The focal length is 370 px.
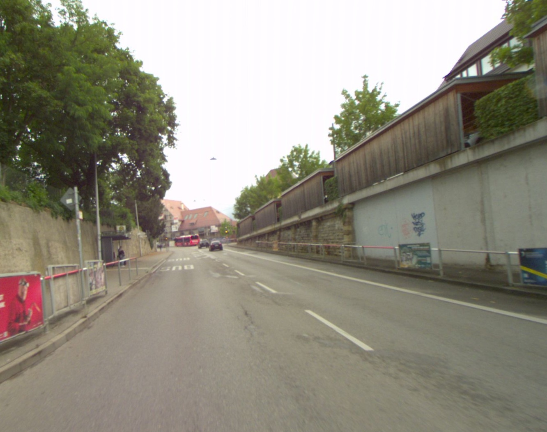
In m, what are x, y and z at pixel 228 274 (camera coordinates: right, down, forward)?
(-2.38, 2.86, 18.17)

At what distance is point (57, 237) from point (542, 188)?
729 inches

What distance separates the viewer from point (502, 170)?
13802mm

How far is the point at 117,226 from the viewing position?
34026mm

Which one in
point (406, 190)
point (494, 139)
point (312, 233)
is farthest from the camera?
point (312, 233)

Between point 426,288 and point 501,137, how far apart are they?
4970 millimetres

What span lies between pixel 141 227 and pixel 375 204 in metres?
45.4

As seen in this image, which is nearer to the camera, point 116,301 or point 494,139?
point 116,301

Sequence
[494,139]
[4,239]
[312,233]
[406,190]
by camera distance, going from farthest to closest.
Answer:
[312,233]
[406,190]
[494,139]
[4,239]

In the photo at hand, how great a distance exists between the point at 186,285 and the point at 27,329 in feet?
30.2

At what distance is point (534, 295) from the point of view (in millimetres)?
10625

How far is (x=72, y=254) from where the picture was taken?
18.6 meters

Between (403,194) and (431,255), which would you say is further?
(403,194)

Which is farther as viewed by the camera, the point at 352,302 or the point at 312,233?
the point at 312,233

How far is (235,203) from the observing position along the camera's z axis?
65.7 metres

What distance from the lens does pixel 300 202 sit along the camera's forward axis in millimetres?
32841

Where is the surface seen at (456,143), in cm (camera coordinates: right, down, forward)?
(663, -268, 1704)

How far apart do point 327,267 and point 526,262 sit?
384 inches

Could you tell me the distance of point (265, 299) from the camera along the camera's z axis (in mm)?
10515

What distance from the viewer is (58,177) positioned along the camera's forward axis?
89.2ft

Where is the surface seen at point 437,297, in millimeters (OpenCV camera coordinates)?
(4038, 2186, 11026)

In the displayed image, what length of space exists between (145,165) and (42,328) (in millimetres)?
24755

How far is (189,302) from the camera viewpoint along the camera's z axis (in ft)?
33.1
